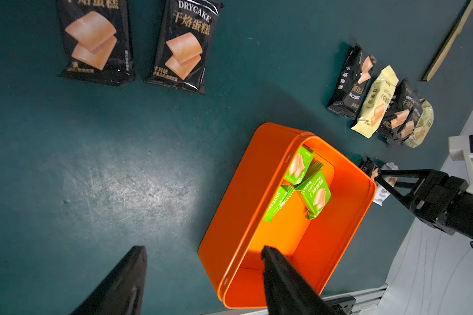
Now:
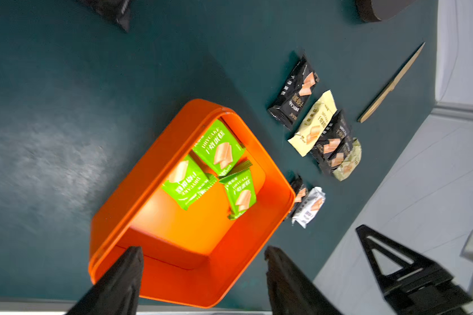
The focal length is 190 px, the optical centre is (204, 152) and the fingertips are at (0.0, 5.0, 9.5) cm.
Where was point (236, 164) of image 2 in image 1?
[308, 169]
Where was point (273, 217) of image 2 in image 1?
[355, 207]
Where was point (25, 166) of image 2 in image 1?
[149, 223]
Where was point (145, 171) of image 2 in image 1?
[238, 203]
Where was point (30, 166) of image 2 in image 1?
[152, 222]
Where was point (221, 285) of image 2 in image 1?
[318, 276]
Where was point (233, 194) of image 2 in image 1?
[309, 197]
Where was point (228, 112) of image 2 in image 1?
[308, 137]
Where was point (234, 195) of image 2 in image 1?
[311, 198]
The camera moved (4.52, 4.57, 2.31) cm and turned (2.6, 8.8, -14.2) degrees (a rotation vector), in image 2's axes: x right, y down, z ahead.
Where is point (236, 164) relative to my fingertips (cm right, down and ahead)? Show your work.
Same point in image 1: (308, 169)
Lens distortion: small
Corrected for the turn = (308, 169) rotated by (-2.6, -8.8, 14.2) degrees = (266, 196)
Disparity in y = 196 - 164 = 32 px
Pixels from centre = 196 - 152 = 44 px
Depth = (focal length * move down - pixels from centre * move ahead) / disparity = (190 * 4.57 - 44 * 2.31) / 32 = (868.3 - 101.64) / 32 = 766.66 / 32 = 24.0 cm
Right of the camera ~ 3.9 cm
Down from the camera ~ 1.4 cm
From the fingertips = (right, down, depth) - fingertips = (3.9, 1.4, 24.0) - (0.0, 5.0, 9.5) = (3.9, -3.6, 14.5) cm
Between the fingers? no
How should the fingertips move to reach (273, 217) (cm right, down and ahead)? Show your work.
Same point in image 1: (355, 207)
Lens distortion: small
Corrected for the turn = (355, 207) rotated by (-2.6, -8.8, 14.2) degrees = (298, 240)
Disparity in x = 298 - 273 = 25 px
Pixels from centre = 298 - 204 = 94 px
Depth = (focal length * move right - pixels from centre * move ahead) / disparity = (190 * 4.52 - 94 * 2.31) / 25 = (858.8 - 217.14) / 25 = 641.66 / 25 = 25.7 cm
Right of the camera ~ 9.3 cm
Down from the camera ~ 8.3 cm
From the fingertips = (right, down, depth) - fingertips = (9.3, 8.3, 25.7) - (0.0, 5.0, 9.5) = (9.3, 3.3, 16.2) cm
Between the fingers? no
